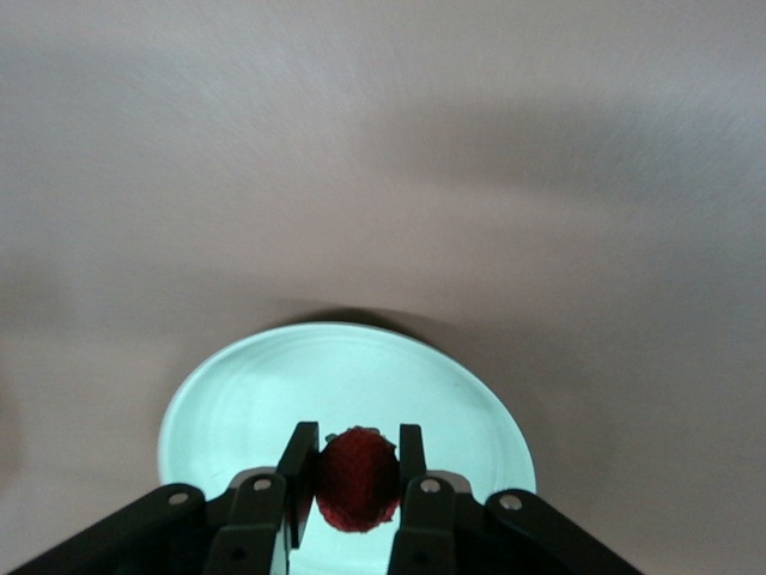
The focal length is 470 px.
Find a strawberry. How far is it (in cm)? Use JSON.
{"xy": [357, 466], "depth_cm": 13.8}
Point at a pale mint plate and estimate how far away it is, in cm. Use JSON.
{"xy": [341, 376], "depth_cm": 23.6}
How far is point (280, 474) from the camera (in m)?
0.12
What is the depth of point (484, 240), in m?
0.21
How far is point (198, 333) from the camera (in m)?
0.24
